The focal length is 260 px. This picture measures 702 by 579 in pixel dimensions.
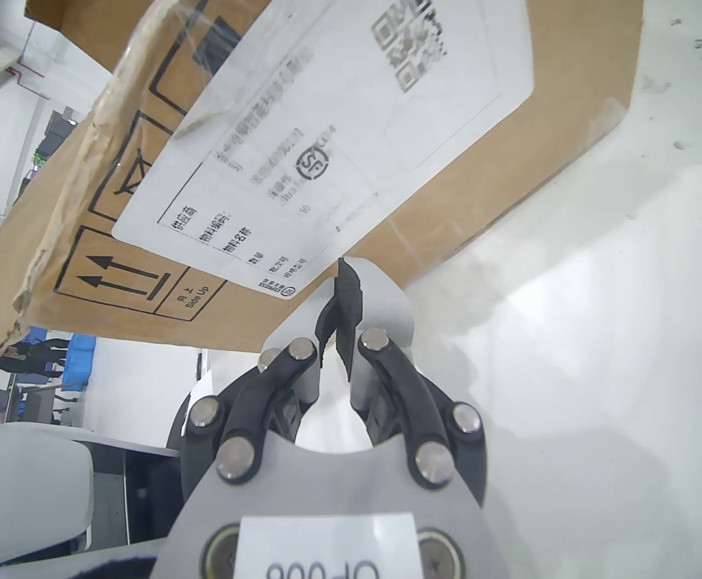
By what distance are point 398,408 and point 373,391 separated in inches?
0.63

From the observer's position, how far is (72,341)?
2.933 metres

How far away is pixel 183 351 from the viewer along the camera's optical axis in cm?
161.0

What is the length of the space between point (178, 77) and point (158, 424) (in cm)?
207.0

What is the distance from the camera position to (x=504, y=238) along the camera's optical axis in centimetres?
13.6

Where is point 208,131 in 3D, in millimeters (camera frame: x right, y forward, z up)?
(-37, 73, 42)

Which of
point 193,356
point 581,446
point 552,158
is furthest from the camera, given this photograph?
point 193,356

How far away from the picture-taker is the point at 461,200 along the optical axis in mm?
124

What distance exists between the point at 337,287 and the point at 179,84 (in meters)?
0.084

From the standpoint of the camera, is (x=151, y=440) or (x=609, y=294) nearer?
(x=609, y=294)

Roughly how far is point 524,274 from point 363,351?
9.7cm

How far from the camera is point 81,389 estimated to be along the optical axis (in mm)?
2867

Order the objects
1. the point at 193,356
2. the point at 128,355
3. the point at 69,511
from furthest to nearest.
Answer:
the point at 128,355
the point at 193,356
the point at 69,511

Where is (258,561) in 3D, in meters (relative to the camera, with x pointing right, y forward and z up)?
(-0.014, 0.042, -0.048)

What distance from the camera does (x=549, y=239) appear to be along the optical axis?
0.122 meters

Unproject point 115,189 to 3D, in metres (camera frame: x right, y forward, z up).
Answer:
(-0.067, 0.075, 0.027)

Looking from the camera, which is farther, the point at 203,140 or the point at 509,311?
the point at 509,311

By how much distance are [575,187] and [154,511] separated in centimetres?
93.5

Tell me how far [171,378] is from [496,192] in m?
1.971

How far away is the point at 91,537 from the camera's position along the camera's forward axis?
0.420 metres

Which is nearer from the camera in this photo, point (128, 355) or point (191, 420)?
point (191, 420)

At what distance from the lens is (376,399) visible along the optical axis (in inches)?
3.28

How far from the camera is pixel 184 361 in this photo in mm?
1568
